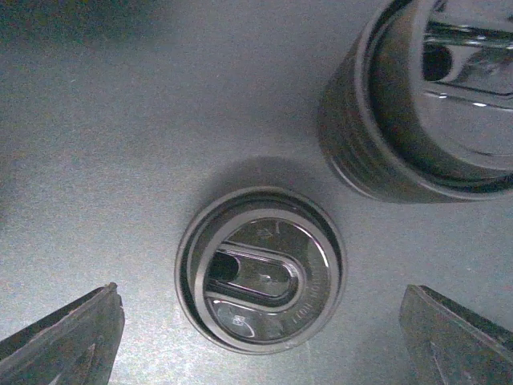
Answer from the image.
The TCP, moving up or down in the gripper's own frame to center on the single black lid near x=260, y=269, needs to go 28 mm down.
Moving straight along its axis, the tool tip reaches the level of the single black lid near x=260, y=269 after 50 mm.
